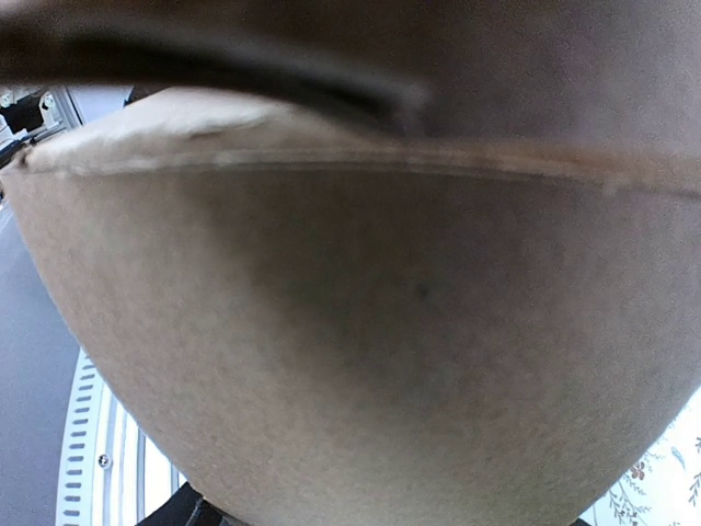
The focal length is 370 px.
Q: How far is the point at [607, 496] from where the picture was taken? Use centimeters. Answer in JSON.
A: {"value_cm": 16.3}
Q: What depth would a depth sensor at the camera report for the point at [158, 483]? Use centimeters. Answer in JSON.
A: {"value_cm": 19.9}
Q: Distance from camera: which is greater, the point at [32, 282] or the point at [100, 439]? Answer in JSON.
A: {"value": "point at [32, 282]"}
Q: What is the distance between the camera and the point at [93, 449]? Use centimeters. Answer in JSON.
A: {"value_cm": 21.4}
